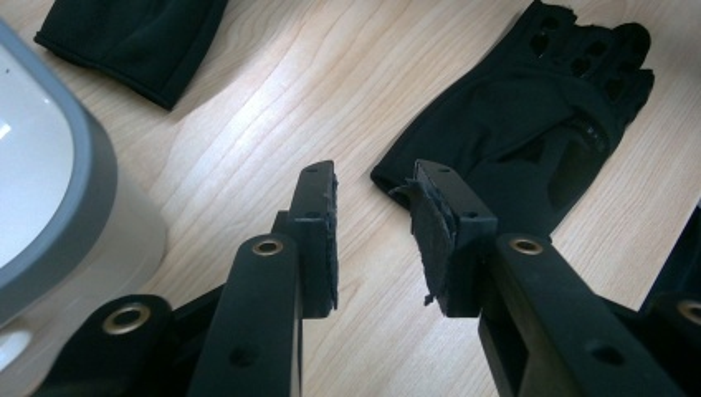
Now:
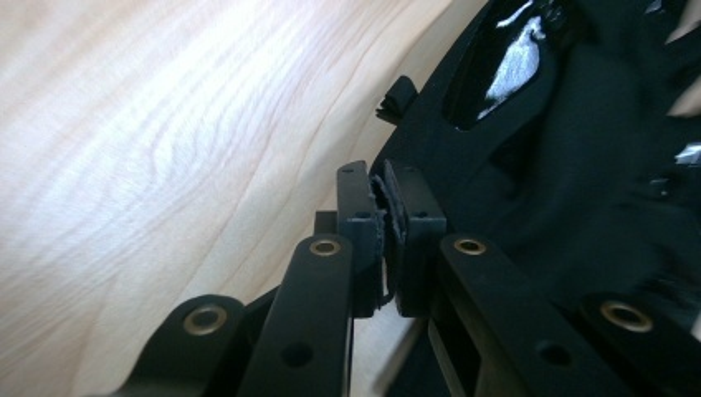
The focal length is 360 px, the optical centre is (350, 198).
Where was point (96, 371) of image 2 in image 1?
[184, 148]
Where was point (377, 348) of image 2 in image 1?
[368, 157]
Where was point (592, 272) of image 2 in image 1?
[522, 115]
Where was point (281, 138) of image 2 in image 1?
[307, 31]
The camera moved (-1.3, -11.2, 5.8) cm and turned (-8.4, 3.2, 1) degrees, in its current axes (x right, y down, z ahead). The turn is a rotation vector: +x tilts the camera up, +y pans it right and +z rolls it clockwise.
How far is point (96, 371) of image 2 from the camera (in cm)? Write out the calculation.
Same point in image 1: (184, 148)
Lens distortion: small
With the camera's turn undone = (184, 148) rotated by (8.4, -3.2, -1) degrees = (152, 94)
Parallax in y = 94 - 371 = -277 px
Pixels from centre = 94 - 198 = -104 px
Depth = (focal length * move down - pixels from centre * move ahead) / parallax = (360 * (-11.2) - (-104) * 5.8) / (-277) = (-4032 - (-603.2)) / (-277) = -3428.8 / (-277) = 12.4 cm
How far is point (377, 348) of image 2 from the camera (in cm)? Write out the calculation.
Same point in image 1: (368, 157)
Lens distortion: small
With the camera's turn undone = (368, 157) rotated by (8.4, -3.2, -1) degrees = (347, 102)
Parallax in y = 102 - 348 = -246 px
Pixels from centre = 102 - 198 = -96 px
Depth = (focal length * move down - pixels from centre * move ahead) / parallax = (360 * (-11.2) - (-96) * 5.8) / (-246) = (-4032 - (-556.8)) / (-246) = -3475.2 / (-246) = 14.1 cm
